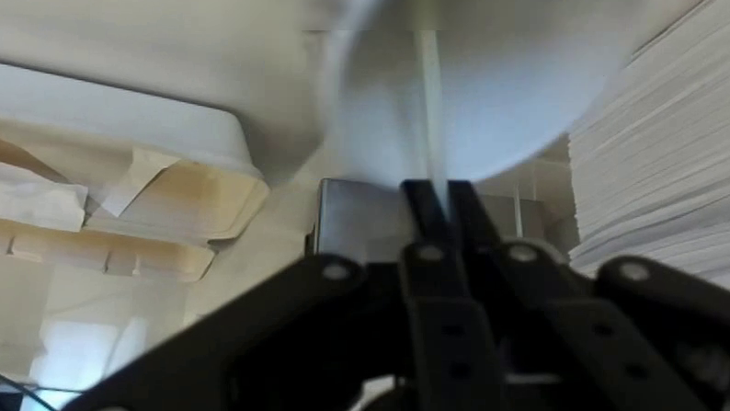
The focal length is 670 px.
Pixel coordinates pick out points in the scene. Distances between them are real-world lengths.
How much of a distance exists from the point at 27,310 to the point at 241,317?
2.983ft

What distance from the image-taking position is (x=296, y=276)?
0.120 metres

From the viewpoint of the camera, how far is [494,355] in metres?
0.095

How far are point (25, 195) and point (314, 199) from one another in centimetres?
20.5

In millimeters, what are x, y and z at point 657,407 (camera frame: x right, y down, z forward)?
(34, 24, 84)

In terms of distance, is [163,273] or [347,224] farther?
[163,273]

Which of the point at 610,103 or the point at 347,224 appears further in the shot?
the point at 347,224

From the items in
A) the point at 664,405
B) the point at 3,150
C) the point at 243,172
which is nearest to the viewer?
the point at 664,405

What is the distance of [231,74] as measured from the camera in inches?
14.36

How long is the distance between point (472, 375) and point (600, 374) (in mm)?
17

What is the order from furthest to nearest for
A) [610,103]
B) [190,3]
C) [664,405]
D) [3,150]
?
1. [3,150]
2. [610,103]
3. [190,3]
4. [664,405]

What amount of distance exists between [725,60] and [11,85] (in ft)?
1.099

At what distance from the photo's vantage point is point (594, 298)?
11.1cm

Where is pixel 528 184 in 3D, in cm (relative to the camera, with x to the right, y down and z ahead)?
(11.1, -1.5, 47.2)

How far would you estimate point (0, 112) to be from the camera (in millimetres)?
320

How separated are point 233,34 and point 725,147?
0.729ft

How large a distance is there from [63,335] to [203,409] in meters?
1.038

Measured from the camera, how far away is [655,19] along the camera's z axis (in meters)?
0.308

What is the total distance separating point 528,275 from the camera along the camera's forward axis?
0.407 feet

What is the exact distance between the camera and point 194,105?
38.5 centimetres

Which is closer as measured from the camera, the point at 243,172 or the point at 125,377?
the point at 125,377

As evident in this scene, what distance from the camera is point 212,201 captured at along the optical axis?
18.89 inches

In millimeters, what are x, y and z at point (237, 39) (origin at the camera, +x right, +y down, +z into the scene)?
(-65, -85, 335)
